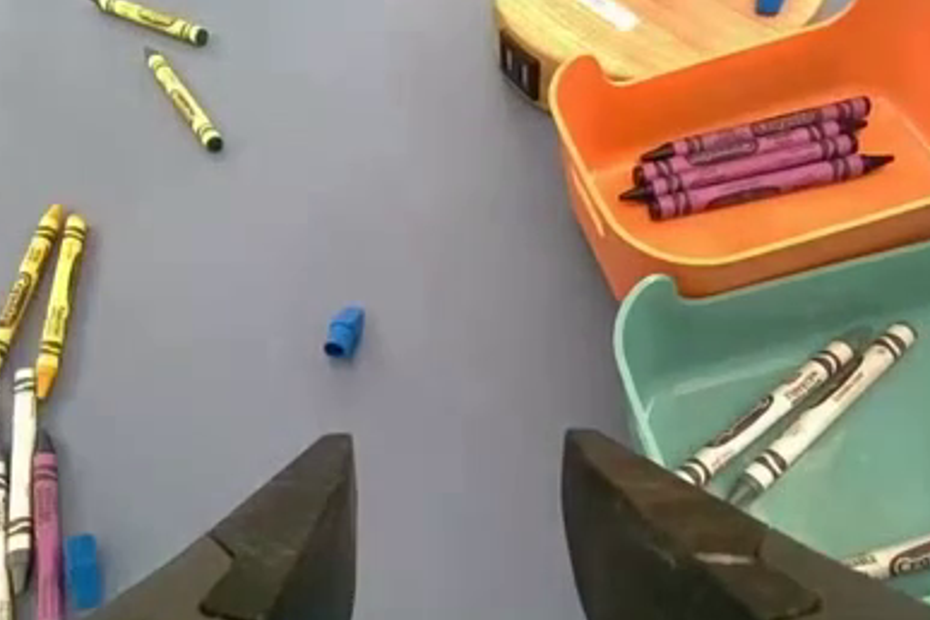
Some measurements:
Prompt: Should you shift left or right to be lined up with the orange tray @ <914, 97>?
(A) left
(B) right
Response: B

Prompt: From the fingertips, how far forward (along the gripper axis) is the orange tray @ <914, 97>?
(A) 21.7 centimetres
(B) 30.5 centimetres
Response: A

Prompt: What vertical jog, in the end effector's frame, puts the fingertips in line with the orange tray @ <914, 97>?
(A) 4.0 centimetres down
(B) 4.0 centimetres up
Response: B

